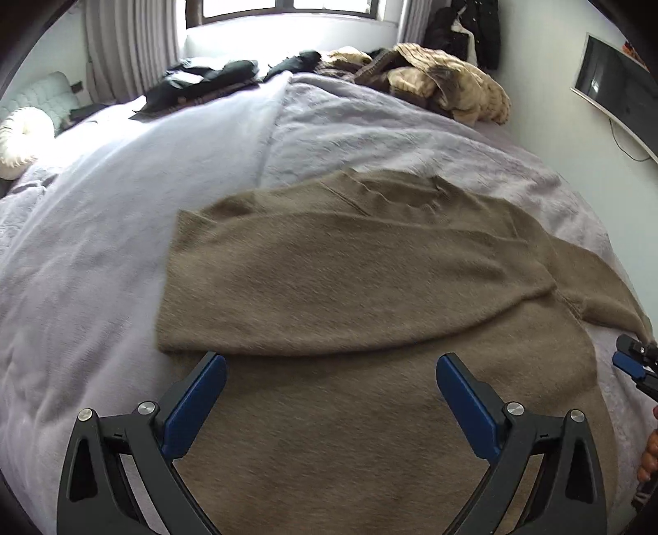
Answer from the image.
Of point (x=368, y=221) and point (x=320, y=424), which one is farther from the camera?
point (x=368, y=221)

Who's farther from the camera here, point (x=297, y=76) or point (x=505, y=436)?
point (x=297, y=76)

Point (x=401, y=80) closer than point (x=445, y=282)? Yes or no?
no

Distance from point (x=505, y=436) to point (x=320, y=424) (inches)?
4.4 inches

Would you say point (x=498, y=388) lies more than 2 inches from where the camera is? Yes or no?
yes

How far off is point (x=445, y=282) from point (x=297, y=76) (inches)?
27.5 inches

